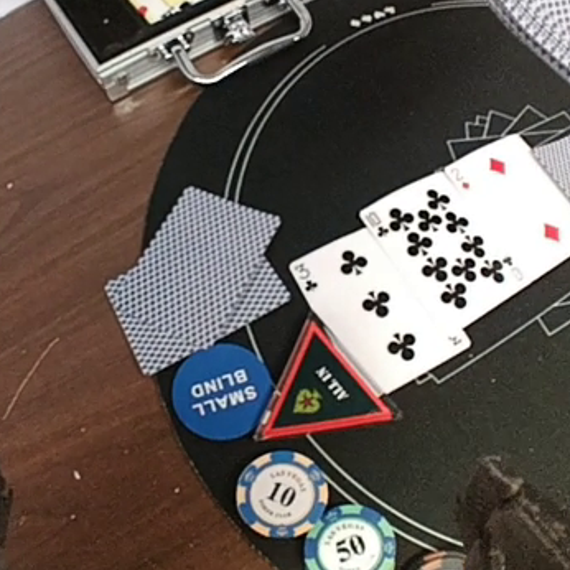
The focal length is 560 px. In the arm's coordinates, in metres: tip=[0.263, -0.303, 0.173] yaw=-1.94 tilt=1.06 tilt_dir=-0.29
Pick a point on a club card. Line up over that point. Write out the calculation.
Club card: pixel (350, 284)
Where the gripper would land: (280, 533)
Offset right in the image ≈ 0.039 m
Offset up in the image ≈ 0.122 m
Image right, in the arm's axes = (cos(yaw), sin(yaw)) = (cos(-1.94), sin(-1.94)) = (-0.361, -0.933)
Image up, in the arm's axes = (-sin(yaw), cos(yaw)) = (0.933, -0.361)
Move = offset right × image right + offset up × image up = 0.039 × (-0.361, -0.933) + 0.122 × (0.933, -0.361) = (0.100, -0.080) m
Target = tip + move = (0.263, -0.303) + (0.100, -0.080) = (0.363, -0.383) m
Distance to move = √(0.100² + (-0.080)²) = 0.128 m
Lined up already (within 0.02 m)? 0.128 ≥ 0.02, so no
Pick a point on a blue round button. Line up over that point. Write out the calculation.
Blue round button: pixel (221, 387)
Where the gripper would land: (280, 533)
Offset right in the image ≈ -0.026 m
Offset up in the image ≈ 0.071 m
Image right, in the arm's axes = (cos(yaw), sin(yaw)) = (cos(-1.94), sin(-1.94)) = (-0.361, -0.933)
Image up, in the arm's axes = (-sin(yaw), cos(yaw)) = (0.933, -0.361)
Move = offset right × image right + offset up × image up = -0.026 × (-0.361, -0.933) + 0.071 × (0.933, -0.361) = (0.076, -0.001) m
Target = tip + move = (0.263, -0.303) + (0.076, -0.001) = (0.339, -0.304) m
Distance to move = √(0.076² + (-0.001)²) = 0.076 m
Lined up already (within 0.02 m)? 0.076 ≥ 0.02, so no
